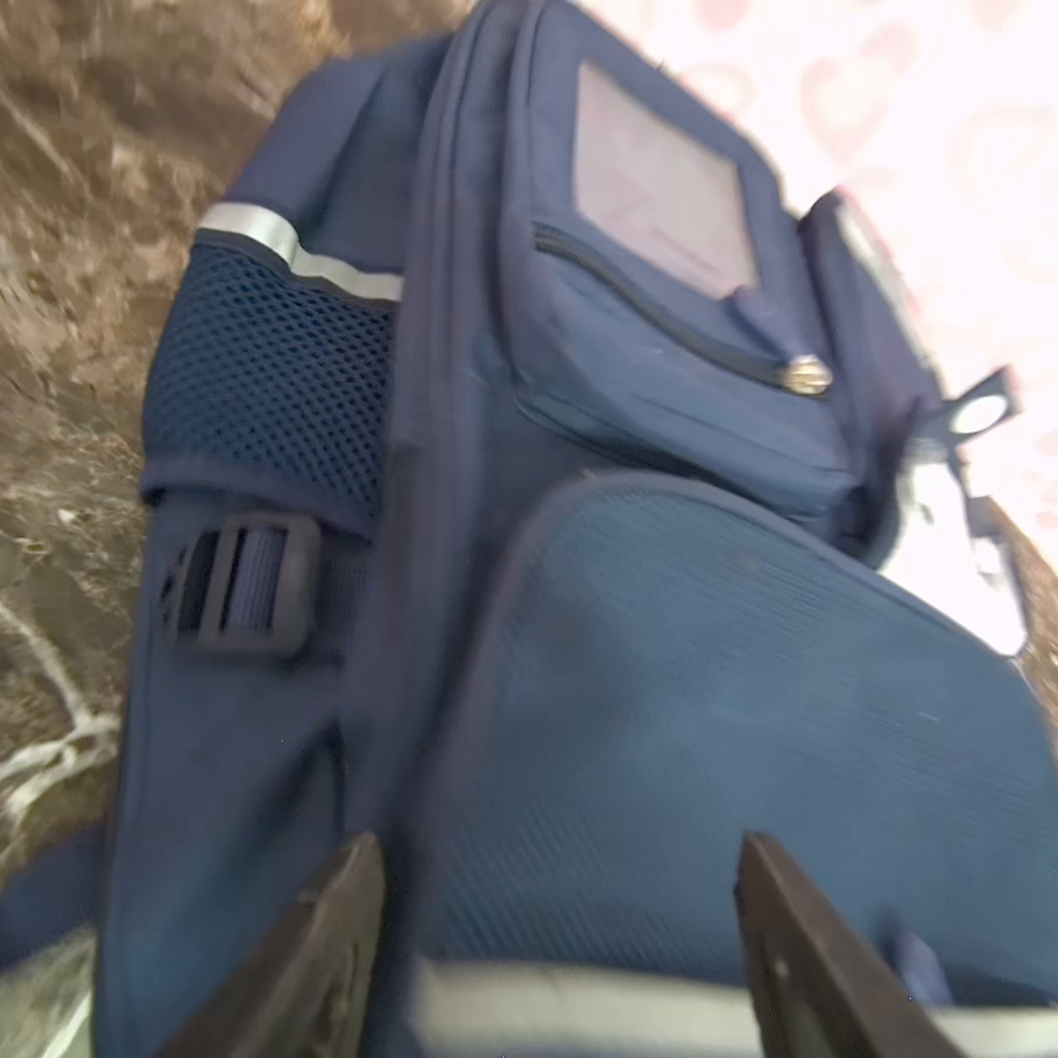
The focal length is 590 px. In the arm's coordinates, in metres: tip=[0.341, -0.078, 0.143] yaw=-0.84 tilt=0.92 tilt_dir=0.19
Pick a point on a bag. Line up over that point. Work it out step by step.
Bag: pixel (693, 642)
Spot straight below the gripper: (324, 787)
Offset right in the image: about 0.045 m
Offset up in the image: about 0.037 m
Image right, in the arm's axes = (cos(yaw), sin(yaw)) = (cos(-0.84), sin(-0.84)) = (0.667, -0.745)
Image up, in the arm's axes = (-sin(yaw), cos(yaw)) = (0.745, 0.667)
Move = offset right * image right + offset up * image up = 0.045 * (0.667, -0.745) + 0.037 * (0.745, 0.667) = (0.058, -0.009) m
New position = tip + move = (0.341, -0.078) + (0.058, -0.009) = (0.399, -0.087) m
Distance to move = sqrt(0.058^2 + (-0.009)^2) = 0.059 m
Lined up before moving (within 0.02 m)? 0.059 >= 0.02, so no
